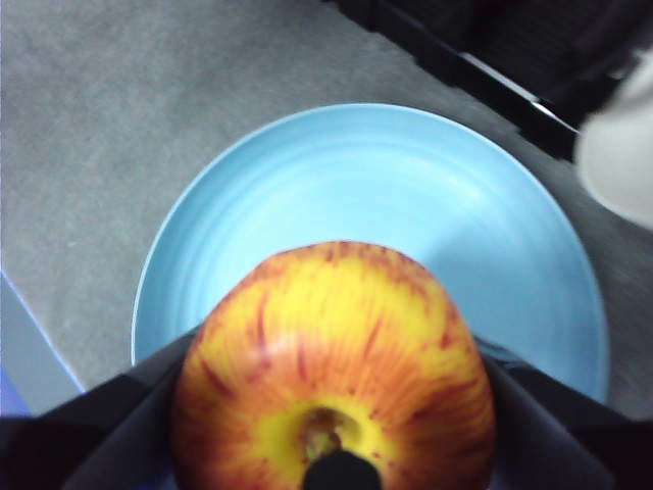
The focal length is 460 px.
The spot at [172, 384] sits 97mm from the camera.
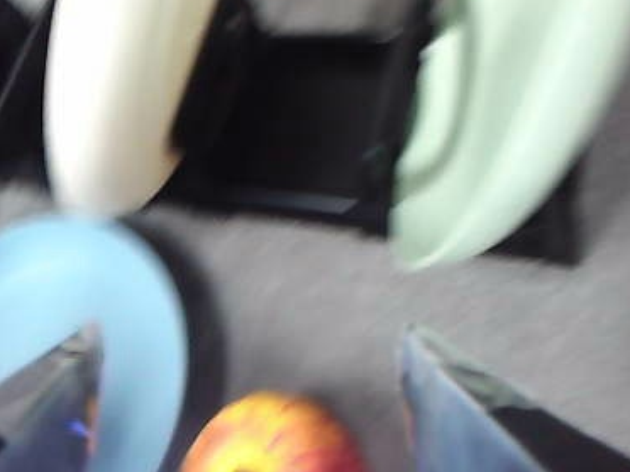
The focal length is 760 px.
The spot at [378, 207] sits 357mm from the camera.
